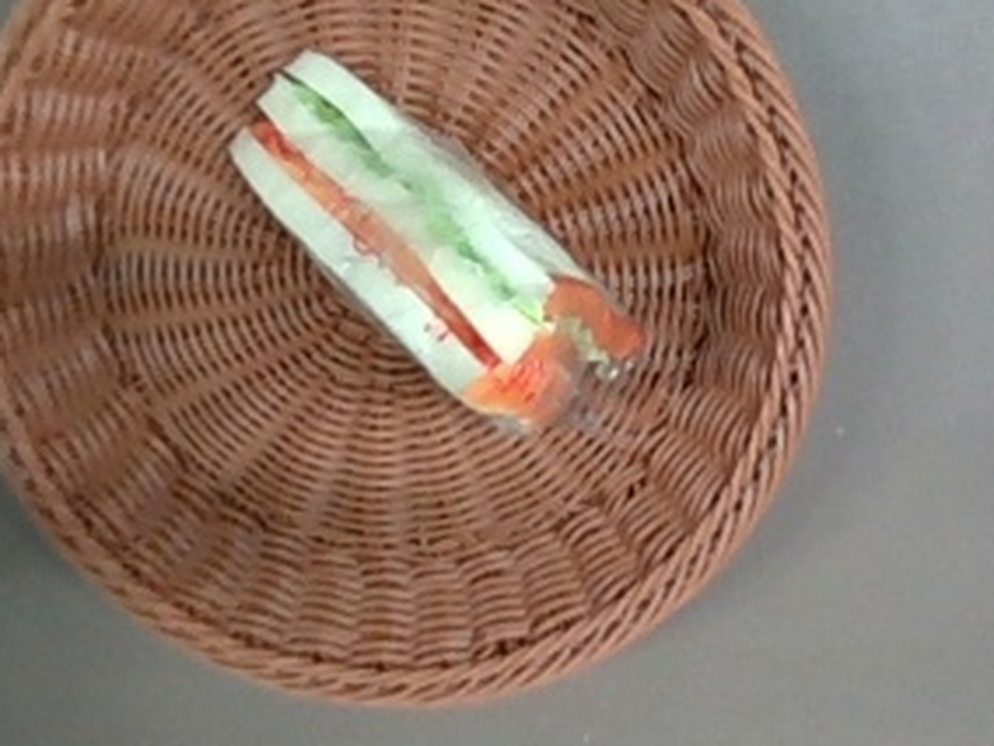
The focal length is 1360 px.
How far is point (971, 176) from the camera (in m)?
0.482
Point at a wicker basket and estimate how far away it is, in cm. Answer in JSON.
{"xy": [92, 537], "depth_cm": 47.4}
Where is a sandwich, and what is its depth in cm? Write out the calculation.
Location: (428, 232)
Endpoints: (367, 309), (488, 183)
Span in the image = sqrt((488 - 367)**2 + (309 - 183)**2) = 175 px
True span ~ 5.1 cm
Distance from the camera = focal length * true span / span in the image = 1360 * 5.1 / 175 = 39.6 cm
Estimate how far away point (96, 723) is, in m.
0.551
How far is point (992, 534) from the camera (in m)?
0.513
